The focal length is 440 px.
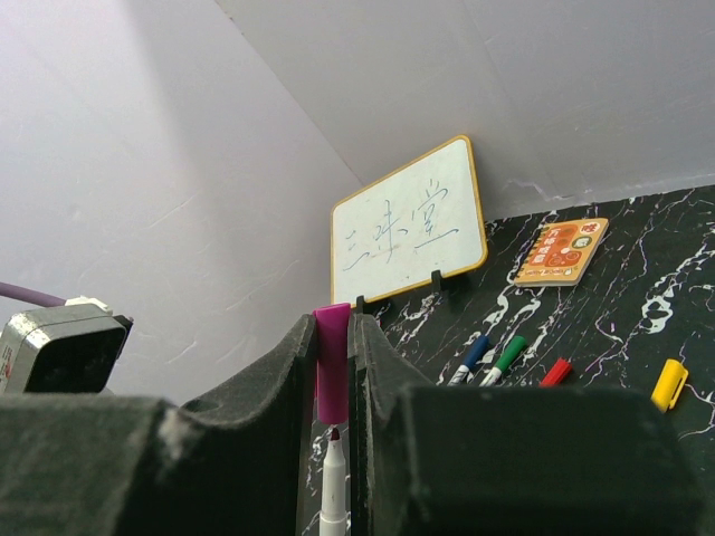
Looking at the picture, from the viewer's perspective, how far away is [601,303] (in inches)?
16.50

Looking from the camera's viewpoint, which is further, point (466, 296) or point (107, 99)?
point (107, 99)

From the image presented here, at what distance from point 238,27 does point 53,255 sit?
50.8 cm

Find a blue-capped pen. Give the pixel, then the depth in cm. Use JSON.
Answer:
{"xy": [475, 352], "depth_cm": 47.0}

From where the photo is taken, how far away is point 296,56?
29.90 inches

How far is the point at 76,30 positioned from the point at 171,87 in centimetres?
14.9

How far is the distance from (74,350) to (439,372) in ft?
1.272

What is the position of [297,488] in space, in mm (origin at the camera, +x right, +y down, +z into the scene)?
(-10, 37, 75)

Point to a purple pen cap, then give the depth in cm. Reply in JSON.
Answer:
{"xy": [332, 357], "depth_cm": 14.3}

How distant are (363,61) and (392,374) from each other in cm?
67.9

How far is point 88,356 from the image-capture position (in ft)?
0.639

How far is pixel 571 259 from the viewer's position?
18.96 inches

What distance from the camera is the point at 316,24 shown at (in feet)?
2.223

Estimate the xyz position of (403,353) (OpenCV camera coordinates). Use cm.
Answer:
(5.9, 10.6, 57.4)

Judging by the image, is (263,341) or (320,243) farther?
(320,243)

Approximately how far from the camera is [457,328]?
54.0 cm

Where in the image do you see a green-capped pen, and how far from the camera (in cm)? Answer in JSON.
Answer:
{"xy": [508, 355], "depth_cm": 43.4}

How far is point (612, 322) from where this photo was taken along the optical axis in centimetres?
39.3

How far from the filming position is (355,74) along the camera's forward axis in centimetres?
70.3

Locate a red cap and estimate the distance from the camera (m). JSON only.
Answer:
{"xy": [555, 372], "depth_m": 0.379}

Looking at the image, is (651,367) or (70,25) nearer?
(651,367)

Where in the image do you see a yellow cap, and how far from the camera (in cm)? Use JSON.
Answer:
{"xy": [669, 384], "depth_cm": 30.8}
